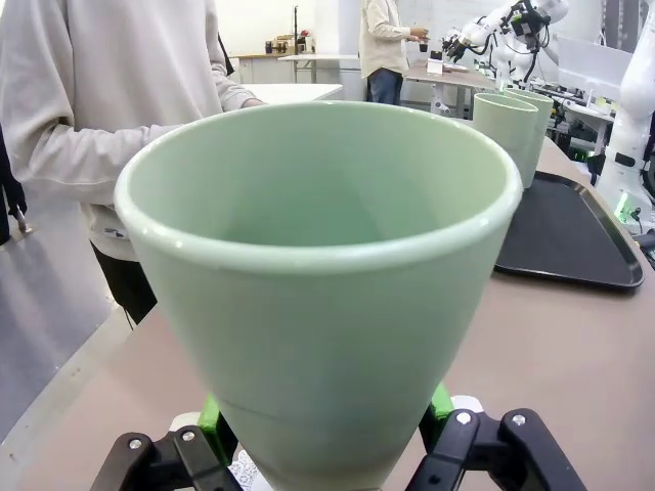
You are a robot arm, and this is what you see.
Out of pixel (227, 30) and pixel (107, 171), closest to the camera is pixel (107, 171).
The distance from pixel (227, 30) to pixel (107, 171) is 481 cm.
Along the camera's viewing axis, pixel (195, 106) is 53 cm out.
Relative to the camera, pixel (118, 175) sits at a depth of 41 cm.
